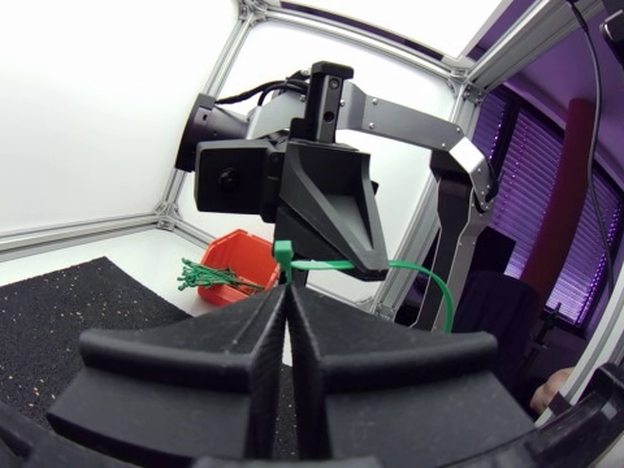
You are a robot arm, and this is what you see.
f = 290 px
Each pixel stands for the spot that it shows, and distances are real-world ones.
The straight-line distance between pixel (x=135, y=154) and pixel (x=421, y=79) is 32.4 inches.
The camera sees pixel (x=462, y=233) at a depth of 14.6 inches.
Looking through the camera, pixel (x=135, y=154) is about 24.9 inches away.
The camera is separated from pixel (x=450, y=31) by 21.2 inches.
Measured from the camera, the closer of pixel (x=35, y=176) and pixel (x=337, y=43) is pixel (x=35, y=176).
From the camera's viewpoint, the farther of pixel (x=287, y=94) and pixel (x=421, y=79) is pixel (x=421, y=79).
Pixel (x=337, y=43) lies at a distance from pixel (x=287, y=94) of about 27.2 inches.
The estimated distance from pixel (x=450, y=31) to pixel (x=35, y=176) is 37.9 inches.
